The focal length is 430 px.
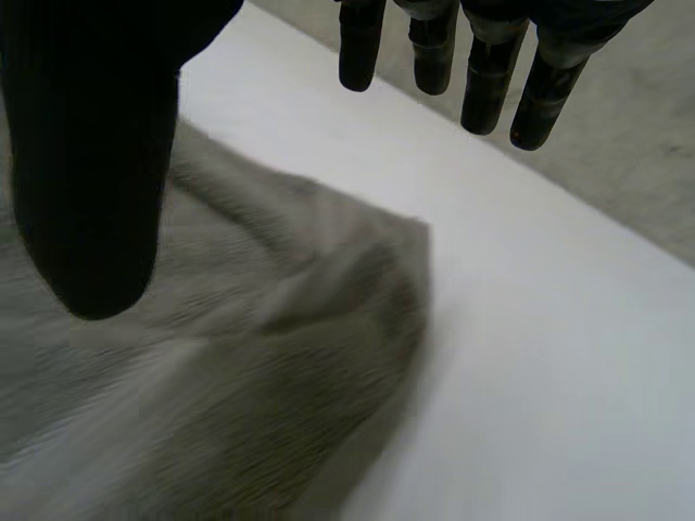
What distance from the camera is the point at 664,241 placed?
563mm

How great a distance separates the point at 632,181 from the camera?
0.556 meters

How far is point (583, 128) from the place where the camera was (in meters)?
0.562

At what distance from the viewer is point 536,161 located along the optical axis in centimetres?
60.7

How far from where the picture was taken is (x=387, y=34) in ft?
2.134

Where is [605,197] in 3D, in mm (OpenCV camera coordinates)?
(357, -82, 580)

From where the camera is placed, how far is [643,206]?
560 mm

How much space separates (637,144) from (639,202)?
2.99 inches

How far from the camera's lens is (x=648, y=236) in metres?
0.570

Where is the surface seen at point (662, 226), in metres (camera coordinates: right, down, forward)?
(0.421, -0.040, 0.558)

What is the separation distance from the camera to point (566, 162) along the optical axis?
58.8 cm

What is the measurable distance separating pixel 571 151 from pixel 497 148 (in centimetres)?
9.7

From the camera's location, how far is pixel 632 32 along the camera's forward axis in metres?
0.499

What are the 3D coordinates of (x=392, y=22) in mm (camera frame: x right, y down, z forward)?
(74, -354, 642)
